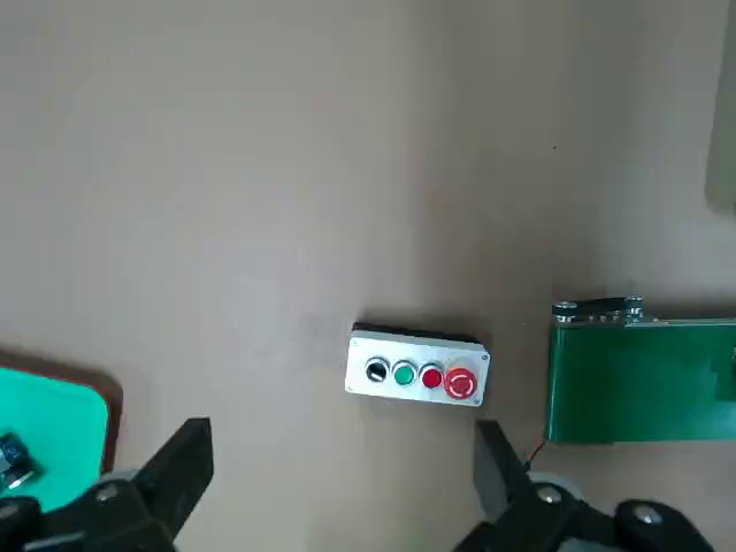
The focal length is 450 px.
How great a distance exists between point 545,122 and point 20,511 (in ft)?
1.959

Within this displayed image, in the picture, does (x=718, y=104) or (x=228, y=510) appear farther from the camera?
(x=228, y=510)

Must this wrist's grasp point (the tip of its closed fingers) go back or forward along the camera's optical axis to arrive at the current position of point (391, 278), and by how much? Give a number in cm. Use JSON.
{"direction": "forward", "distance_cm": 43.1}

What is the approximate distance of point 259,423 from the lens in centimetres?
62.4

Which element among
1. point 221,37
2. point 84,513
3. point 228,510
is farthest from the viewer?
point 228,510

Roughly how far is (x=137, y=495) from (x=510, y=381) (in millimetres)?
578

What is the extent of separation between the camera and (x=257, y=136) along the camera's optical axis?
0.552 metres

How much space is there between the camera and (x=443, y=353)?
0.536 meters

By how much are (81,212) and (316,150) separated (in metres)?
0.314

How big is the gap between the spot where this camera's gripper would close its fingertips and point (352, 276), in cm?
43.4

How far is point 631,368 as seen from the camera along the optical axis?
1.791ft

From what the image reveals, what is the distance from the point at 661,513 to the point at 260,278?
21.23 inches

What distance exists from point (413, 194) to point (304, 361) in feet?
0.870

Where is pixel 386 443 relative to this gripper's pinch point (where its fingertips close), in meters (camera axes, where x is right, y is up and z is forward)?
(0.033, -0.177, 0.475)

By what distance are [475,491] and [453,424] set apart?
111 mm

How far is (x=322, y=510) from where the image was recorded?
649 millimetres

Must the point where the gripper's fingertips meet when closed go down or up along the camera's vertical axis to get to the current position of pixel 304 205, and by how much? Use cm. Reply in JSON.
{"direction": "up", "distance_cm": 14.9}

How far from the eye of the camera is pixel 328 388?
615mm

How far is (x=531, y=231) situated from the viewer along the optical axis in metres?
0.576

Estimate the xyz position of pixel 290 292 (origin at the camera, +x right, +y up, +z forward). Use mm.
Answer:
(-105, -14, 589)

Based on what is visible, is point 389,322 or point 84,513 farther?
point 389,322

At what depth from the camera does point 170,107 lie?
54.5 cm

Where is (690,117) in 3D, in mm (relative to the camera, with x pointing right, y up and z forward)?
(400, 205, 551)

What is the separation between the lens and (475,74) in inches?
21.26

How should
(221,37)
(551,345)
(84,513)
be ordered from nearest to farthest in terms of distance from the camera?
(84,513) < (221,37) < (551,345)

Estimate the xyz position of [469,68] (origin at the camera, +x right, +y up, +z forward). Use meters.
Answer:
(0.121, 0.260, 0.539)
